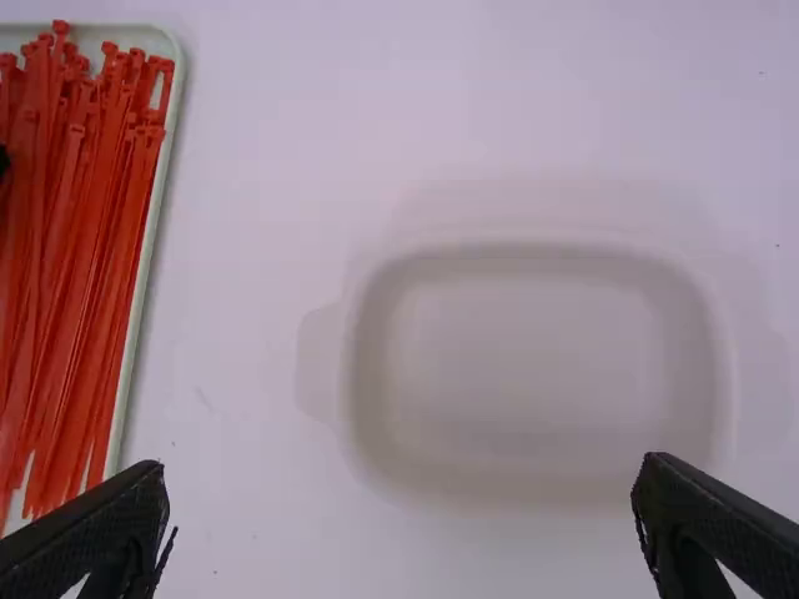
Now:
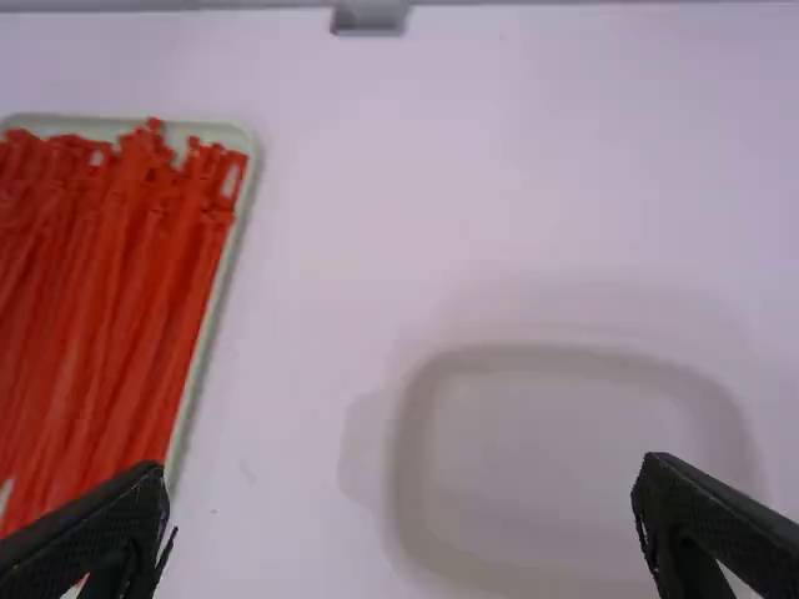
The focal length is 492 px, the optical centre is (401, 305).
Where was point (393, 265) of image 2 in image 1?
[342, 172]
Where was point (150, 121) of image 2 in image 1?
[56, 26]
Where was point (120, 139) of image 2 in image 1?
[24, 49]
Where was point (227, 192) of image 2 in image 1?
[155, 104]
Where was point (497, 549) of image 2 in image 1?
[464, 456]
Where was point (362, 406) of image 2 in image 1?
[318, 323]
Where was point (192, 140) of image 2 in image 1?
[108, 46]
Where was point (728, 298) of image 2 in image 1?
[698, 184]
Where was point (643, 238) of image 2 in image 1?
[608, 125]
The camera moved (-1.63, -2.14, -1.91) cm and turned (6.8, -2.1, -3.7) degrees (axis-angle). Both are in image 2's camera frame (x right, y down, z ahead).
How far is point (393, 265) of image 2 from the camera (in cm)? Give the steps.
In image 1: (342, 172)
Lens distortion: small
With the camera's turn undone = (342, 172) rotated by (-6.8, 2.1, 3.7) degrees = (368, 230)
Shift in y = 230 - 265 = -35 px
Pixels from centre = 230 - 305 = -75 px
Depth = (focal length * move down - pixels from centre * move ahead) / shift = (492 * (-2.14) - (-75) * (-1.91)) / (-35) = (-1052.88 - 143.25) / (-35) = -1196.13 / (-35) = 34.2 cm
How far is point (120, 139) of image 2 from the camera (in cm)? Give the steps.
In image 1: (24, 49)
Lens distortion: small
With the camera's turn undone = (24, 49) rotated by (-6.8, 2.1, 3.7) degrees = (85, 104)
Shift in x = 85 - 120 = -35 px
Pixels from centre = 85 - 401 = -316 px
Depth = (focal length * move right - pixels from centre * move ahead) / shift = (492 * (-1.63) - (-316) * (-1.91)) / (-35) = (-801.96 - 603.56) / (-35) = -1405.52 / (-35) = 40.2 cm
